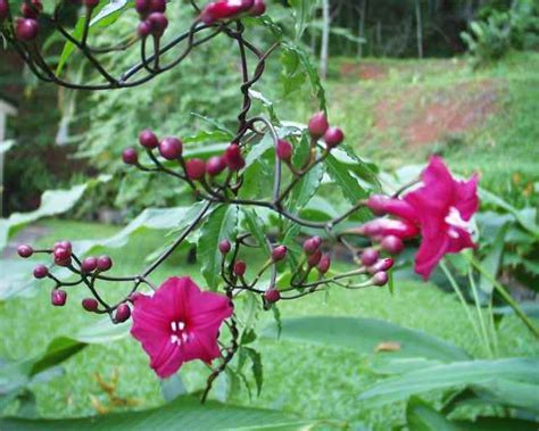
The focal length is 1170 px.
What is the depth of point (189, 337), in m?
0.597
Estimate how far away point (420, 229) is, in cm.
53.2
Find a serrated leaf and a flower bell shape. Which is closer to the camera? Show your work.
Serrated leaf: pixel (212, 240), depth ≈ 63.5 cm
Flower bell shape: pixel (442, 214), depth ≈ 52.1 cm
Comparison: 52.1 < 63.5
Answer: flower bell shape
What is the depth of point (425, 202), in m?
0.521
